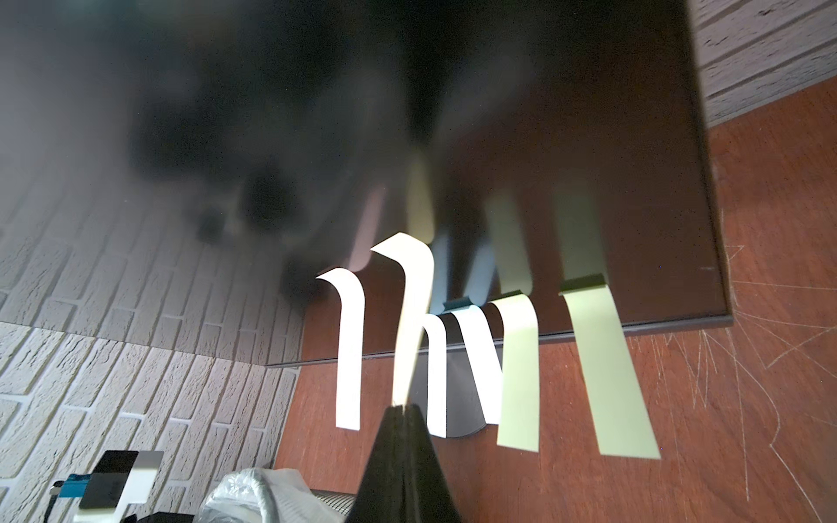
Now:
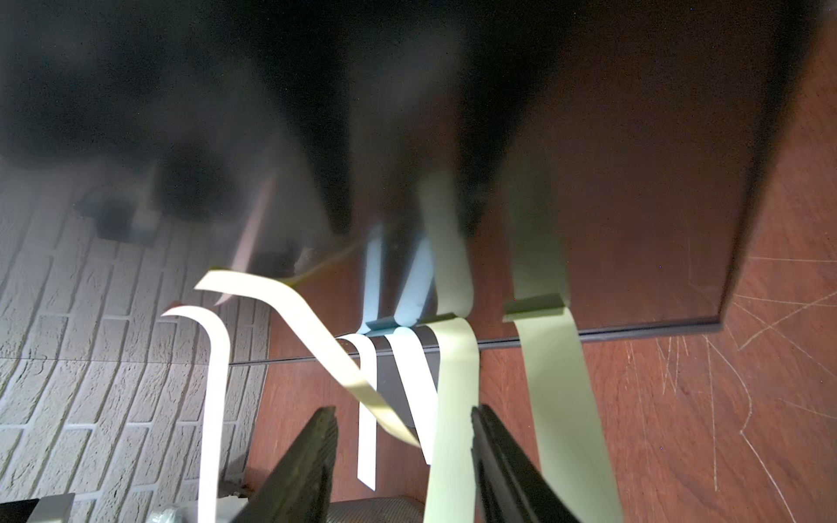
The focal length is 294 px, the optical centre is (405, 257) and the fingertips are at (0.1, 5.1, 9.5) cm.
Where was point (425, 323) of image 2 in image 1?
[492, 300]
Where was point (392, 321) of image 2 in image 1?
[464, 300]
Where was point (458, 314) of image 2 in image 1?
[522, 291]
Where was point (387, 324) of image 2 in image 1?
[460, 304]
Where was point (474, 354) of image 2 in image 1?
[535, 325]
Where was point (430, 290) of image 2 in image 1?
[493, 275]
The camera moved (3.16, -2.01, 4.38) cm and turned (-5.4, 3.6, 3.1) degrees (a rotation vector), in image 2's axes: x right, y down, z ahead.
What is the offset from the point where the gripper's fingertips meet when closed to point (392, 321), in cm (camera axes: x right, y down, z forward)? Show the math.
Same point in image 1: (464, 300)
Lens distortion: small
Without the rotation = (464, 300) rotated by (5.4, -3.6, -3.1) degrees = (446, 269)
Parallax in x = 446 - 392 = 54 px
Pixels from centre = 446 - 405 = 41 px
Depth = (focal length · move right - pixels from centre · move ahead) / parallax = (294 · 3.16 - 41 · 4.38) / 54 = (929.04 - 179.58) / 54 = 749.46 / 54 = 13.9 cm
Right of the camera = (x - centre x) · depth / focal length = (392 - 405) · 13.9 / 294 = -0.6 cm
Down from the camera = (y - centre y) · depth / focal length = (321 - 257) · 13.9 / 294 = 3.0 cm
From the fingertips = (right, down, depth) - fingertips = (-0.6, 3.0, 13.9) - (0.1, 5.1, 9.5) = (-0.7, -2.1, 4.4) cm
Between the fingers? no
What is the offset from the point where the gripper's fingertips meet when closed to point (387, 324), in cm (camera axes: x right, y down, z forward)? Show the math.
Same point in image 1: (460, 304)
Lens distortion: small
Without the rotation = (460, 304) rotated by (5.4, -3.6, -3.1) degrees = (442, 273)
Parallax in x = 442 - 387 = 55 px
Pixels from centre = 442 - 405 = 37 px
Depth = (focal length · move right - pixels from centre · move ahead) / parallax = (294 · 3.16 - 37 · 4.38) / 55 = (929.04 - 162.06) / 55 = 766.98 / 55 = 13.9 cm
Right of the camera ≈ -0.8 cm
Down from the camera ≈ 3.0 cm
From the fingertips = (right, down, depth) - fingertips = (-0.8, 3.0, 13.9) - (0.1, 5.1, 9.5) = (-0.9, -2.1, 4.4) cm
Between the fingers? no
